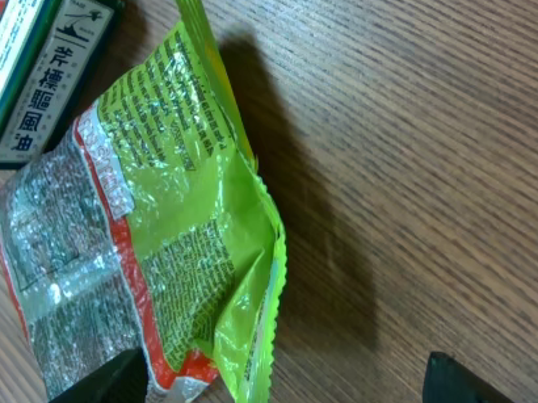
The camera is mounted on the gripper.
Query: How far is the snack packet at (135, 223) displaced sideways from the gripper fingers (inches)?
Result: left: 2.2
Query: Give the depth of the snack packet at (135, 223) relative to the camera. Give it in inches. Number only.
Result: 6.2
